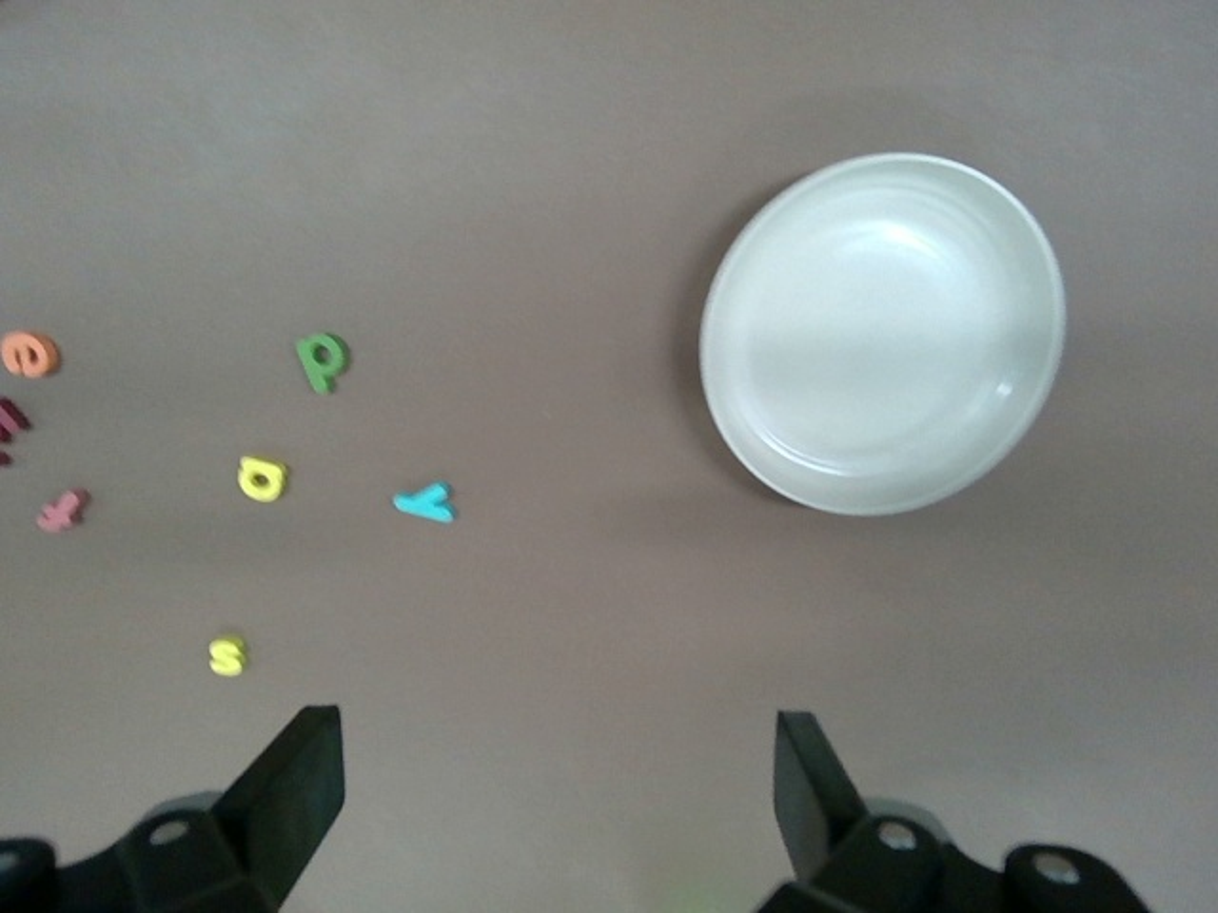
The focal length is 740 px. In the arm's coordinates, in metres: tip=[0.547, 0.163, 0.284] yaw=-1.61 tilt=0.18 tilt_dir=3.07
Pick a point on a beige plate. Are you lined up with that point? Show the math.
Beige plate: pixel (882, 335)
Spot straight below the gripper: (592, 418)
Offset right in the image: about 0.166 m
Offset up in the image: about 0.049 m
Image right, in the arm's axes = (cos(yaw), sin(yaw)) = (cos(-1.61), sin(-1.61)) = (-0.039, -0.999)
Image up, in the arm's axes = (-sin(yaw), cos(yaw)) = (0.999, -0.039)
Move = offset right * image right + offset up * image up = 0.166 * (-0.039, -0.999) + 0.049 * (0.999, -0.039) = (0.042, -0.168) m
Goal = tip + move = (0.547, 0.163) + (0.042, -0.168) = (0.589, -0.005) m
Distance to move = sqrt(0.042^2 + (-0.168)^2) = 0.173 m
Lined up (within 0.02 m)? 0.173 >= 0.02, so no
